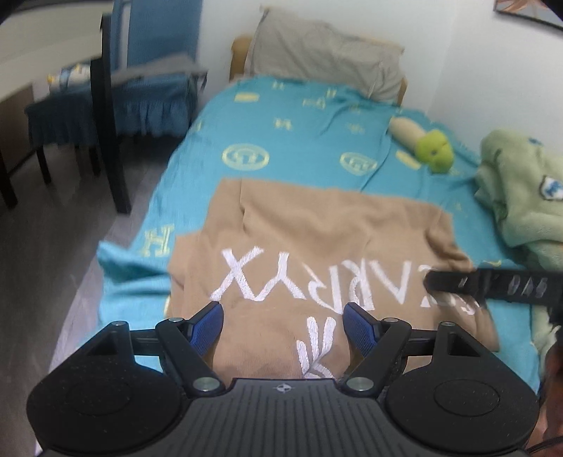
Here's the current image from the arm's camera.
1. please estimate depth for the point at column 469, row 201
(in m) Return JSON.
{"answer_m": 0.505}
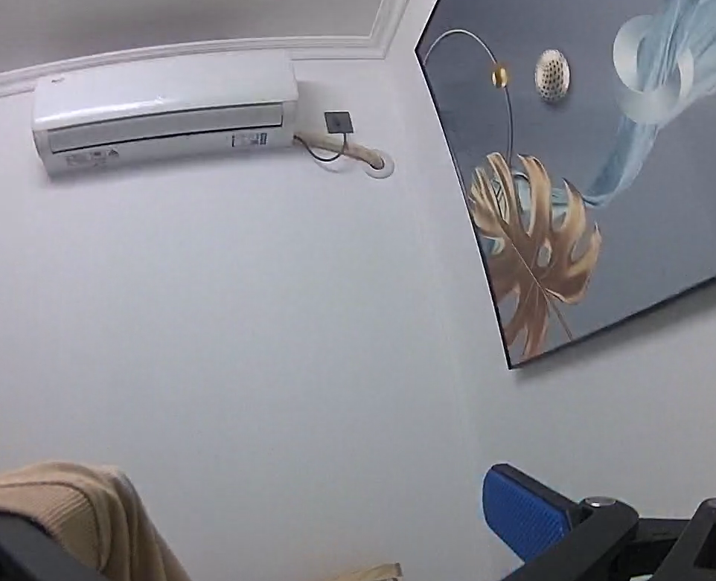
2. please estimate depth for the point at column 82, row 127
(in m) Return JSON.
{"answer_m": 1.425}
